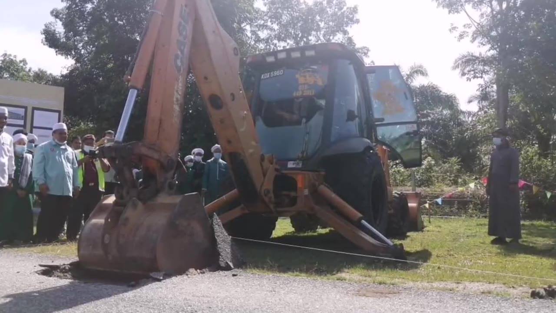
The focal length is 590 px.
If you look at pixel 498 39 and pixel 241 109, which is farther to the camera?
pixel 498 39

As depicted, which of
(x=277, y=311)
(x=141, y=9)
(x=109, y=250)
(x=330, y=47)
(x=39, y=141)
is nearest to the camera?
(x=277, y=311)

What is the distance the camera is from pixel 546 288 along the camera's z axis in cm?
477

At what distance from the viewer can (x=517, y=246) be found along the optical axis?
8.85 m

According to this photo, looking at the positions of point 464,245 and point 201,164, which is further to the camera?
point 201,164

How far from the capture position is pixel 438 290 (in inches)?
194

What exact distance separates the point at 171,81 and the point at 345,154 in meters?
2.98

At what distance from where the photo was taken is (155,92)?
5715 millimetres

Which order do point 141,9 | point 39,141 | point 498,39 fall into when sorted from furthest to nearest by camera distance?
1. point 141,9
2. point 39,141
3. point 498,39

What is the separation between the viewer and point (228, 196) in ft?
26.0

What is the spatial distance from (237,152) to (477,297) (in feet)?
10.8

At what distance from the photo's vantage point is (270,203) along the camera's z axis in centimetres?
739

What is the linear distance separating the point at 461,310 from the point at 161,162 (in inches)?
117

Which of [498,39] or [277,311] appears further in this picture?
[498,39]

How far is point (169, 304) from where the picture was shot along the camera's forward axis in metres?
4.34

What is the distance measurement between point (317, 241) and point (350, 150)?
2.16 m

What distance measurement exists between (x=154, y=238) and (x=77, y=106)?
20.0 meters

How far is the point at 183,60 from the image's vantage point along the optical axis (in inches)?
236

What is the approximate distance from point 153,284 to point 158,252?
0.34 m

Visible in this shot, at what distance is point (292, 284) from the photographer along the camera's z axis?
5.09 meters

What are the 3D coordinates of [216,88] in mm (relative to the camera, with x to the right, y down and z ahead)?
(-681, -748, 6523)

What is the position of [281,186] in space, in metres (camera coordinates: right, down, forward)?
(0.04, 0.40, 7.91)

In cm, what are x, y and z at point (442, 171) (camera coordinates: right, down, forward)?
(670, 61, 2409)
